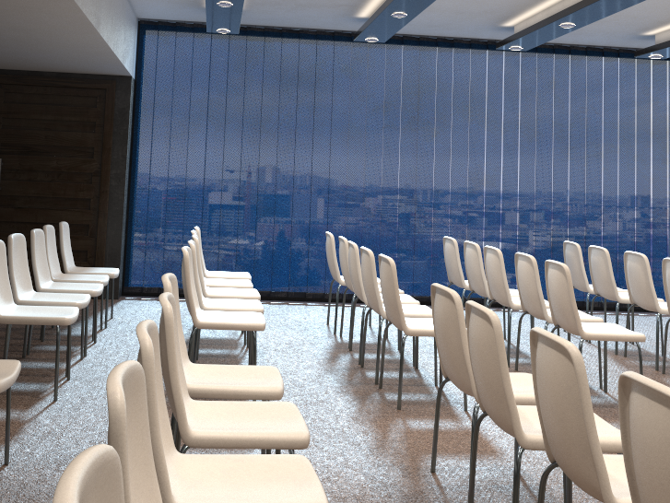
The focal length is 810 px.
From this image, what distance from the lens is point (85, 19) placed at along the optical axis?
18.4 ft

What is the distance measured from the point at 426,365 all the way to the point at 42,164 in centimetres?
481

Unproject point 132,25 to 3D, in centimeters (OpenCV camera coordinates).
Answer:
(-219, -242, 838)

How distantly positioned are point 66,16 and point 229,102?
365cm

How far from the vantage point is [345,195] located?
9.42 m

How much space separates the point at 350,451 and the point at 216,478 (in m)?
1.88

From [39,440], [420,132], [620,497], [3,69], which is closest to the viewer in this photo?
[620,497]

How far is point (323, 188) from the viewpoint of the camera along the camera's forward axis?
9.35 metres

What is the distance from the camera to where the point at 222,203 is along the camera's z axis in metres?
9.17

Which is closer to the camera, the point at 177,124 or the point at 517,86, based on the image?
the point at 177,124

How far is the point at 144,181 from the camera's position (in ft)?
29.7

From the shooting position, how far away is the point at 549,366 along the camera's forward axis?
258 centimetres

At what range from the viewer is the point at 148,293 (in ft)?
30.4

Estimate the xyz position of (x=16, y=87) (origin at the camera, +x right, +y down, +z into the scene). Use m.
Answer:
(-3.51, -1.78, 8.54)

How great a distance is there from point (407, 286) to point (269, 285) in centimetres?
160

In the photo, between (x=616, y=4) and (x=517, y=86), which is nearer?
(x=616, y=4)

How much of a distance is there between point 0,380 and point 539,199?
750cm

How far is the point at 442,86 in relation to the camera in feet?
31.0

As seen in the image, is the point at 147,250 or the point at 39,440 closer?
the point at 39,440

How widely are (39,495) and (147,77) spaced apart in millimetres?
6278

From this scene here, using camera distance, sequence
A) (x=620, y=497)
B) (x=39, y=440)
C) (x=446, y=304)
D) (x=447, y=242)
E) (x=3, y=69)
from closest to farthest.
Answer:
(x=620, y=497)
(x=446, y=304)
(x=39, y=440)
(x=447, y=242)
(x=3, y=69)

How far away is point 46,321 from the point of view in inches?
190

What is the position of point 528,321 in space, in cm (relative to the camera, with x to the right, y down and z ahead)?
(204, 71, 895)
